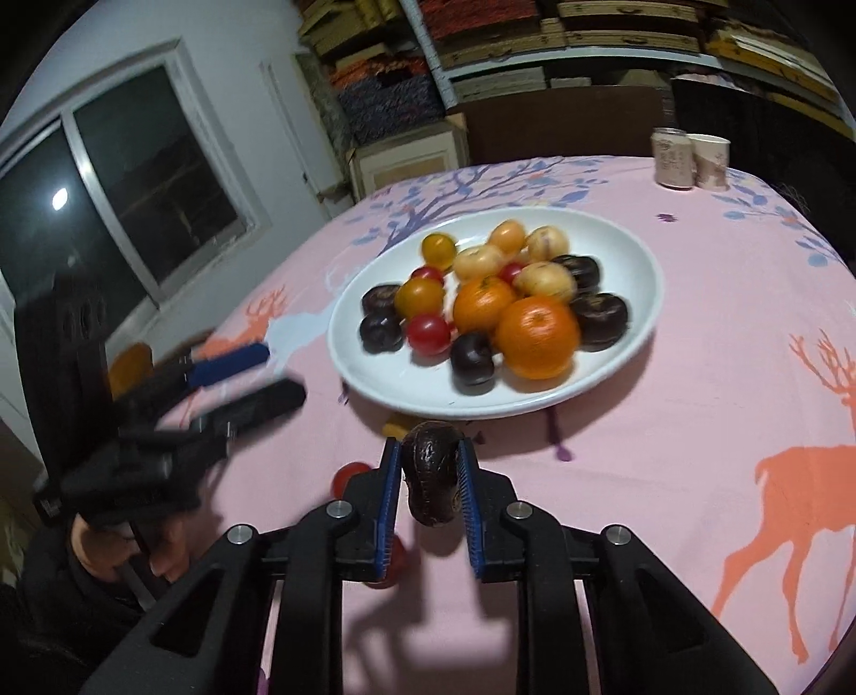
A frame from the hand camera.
### If a person looks straight into the lens, is the red cherry tomato near (429, 336) on their right side relative to the dark brown fruit near (602, 315)?
Yes

### After a 90-degree counterclockwise rotation of the image, is the dark brown fruit near (602, 315) positioned above or below the red cherry tomato near (429, 336)?
Above

